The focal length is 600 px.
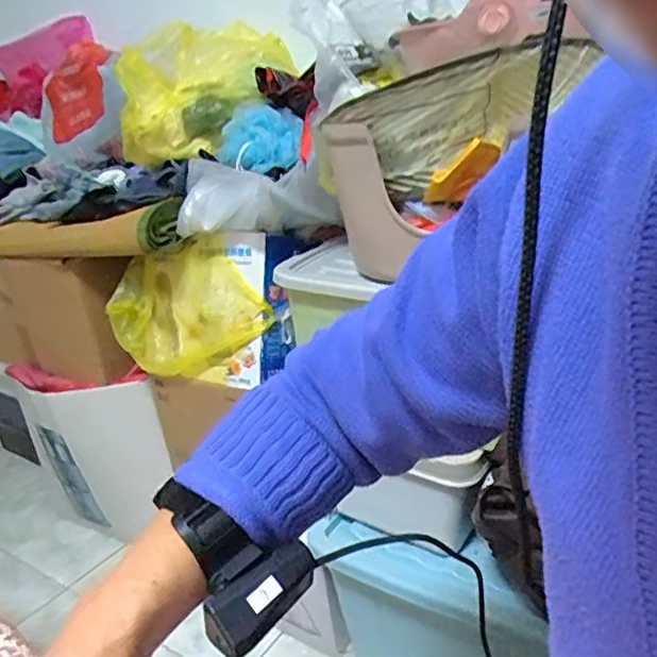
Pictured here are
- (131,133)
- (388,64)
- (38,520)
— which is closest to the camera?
(388,64)

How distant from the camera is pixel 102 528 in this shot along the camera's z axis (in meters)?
1.413

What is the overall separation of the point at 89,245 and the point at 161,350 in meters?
0.224

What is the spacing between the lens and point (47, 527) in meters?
1.486

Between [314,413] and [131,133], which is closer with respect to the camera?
[314,413]

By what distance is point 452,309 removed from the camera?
11.77 inches

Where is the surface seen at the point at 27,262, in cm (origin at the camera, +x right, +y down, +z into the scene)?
(-58.1, -12.8, 116.4)

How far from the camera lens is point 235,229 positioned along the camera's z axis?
89.0cm

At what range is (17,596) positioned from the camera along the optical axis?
1.262 meters

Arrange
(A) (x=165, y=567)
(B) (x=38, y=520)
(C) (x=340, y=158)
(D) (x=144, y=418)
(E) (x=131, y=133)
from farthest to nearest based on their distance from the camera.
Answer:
1. (B) (x=38, y=520)
2. (D) (x=144, y=418)
3. (E) (x=131, y=133)
4. (C) (x=340, y=158)
5. (A) (x=165, y=567)

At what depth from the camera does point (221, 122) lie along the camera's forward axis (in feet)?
3.134

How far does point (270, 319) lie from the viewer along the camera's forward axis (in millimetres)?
951

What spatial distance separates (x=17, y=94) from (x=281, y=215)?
1031 mm

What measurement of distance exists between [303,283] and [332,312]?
0.067 m

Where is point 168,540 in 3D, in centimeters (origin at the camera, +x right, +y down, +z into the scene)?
(-9.1, 12.0, 34.3)

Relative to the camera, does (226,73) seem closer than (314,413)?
No

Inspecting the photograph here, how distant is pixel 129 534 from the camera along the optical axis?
1.434 meters

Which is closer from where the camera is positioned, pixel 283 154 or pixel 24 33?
pixel 283 154

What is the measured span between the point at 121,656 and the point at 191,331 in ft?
2.400

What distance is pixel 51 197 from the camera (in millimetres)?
1196

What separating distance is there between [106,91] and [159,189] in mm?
238

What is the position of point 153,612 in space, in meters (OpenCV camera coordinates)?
(-0.093, 0.151, 0.321)

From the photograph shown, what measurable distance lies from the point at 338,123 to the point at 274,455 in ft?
1.649
